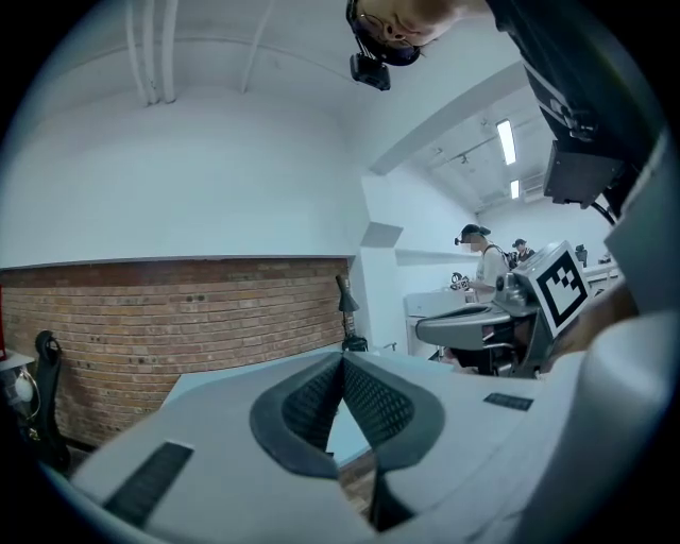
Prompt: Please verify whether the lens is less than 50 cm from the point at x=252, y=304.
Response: no

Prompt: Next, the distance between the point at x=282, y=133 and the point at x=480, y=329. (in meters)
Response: ~1.632 m

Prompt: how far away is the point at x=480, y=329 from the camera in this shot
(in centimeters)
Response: ~12.1 cm

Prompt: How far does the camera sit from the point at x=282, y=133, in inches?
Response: ~41.1 in

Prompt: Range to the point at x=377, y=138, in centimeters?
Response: ~110.8 cm

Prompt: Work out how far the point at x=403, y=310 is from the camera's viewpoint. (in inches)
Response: ~53.4 in

